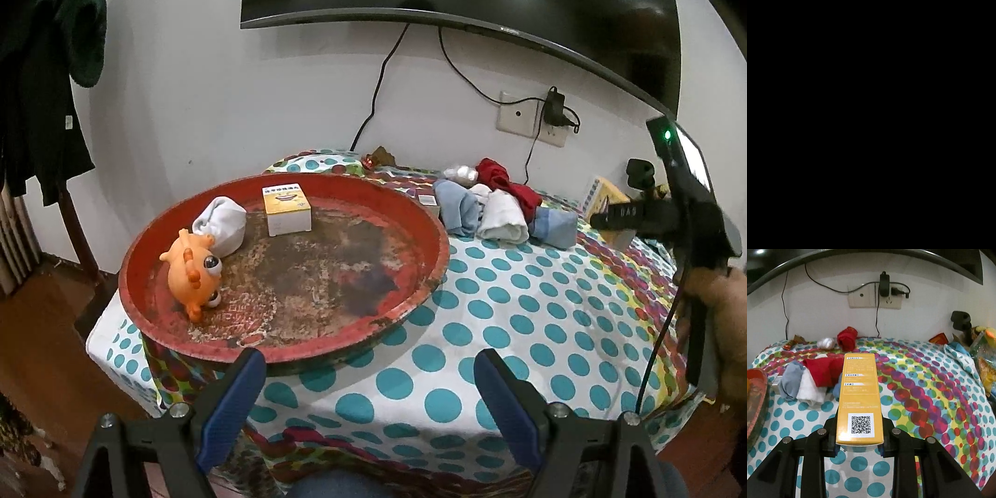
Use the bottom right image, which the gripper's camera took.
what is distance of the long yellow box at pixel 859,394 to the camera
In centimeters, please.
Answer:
It's roughly 8.7 cm from the lens.
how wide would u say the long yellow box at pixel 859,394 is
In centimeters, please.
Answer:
Something like 3.0 cm.
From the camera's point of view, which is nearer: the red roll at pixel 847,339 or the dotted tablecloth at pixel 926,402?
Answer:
That would be the dotted tablecloth.
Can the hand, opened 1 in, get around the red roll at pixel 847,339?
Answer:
No
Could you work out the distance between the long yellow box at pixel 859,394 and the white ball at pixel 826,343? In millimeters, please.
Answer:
The distance is about 293 mm.
